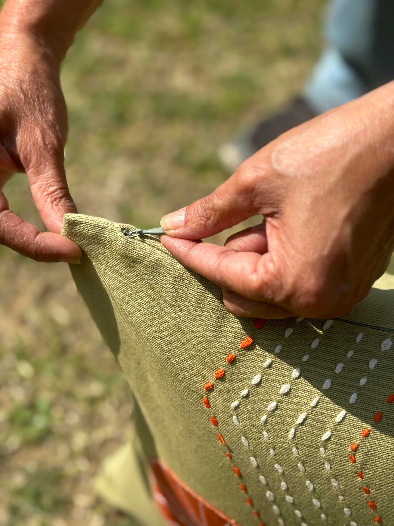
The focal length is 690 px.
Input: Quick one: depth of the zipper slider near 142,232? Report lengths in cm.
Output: It's roughly 31.5 centimetres from the lens.
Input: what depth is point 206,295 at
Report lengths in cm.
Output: About 31.1 centimetres from the camera.
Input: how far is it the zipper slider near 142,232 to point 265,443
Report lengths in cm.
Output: It's about 11.2 centimetres.
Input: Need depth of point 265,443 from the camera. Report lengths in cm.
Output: Roughly 31.8 centimetres from the viewpoint.
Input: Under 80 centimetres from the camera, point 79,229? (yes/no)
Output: yes
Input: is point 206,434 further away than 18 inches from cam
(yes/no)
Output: no
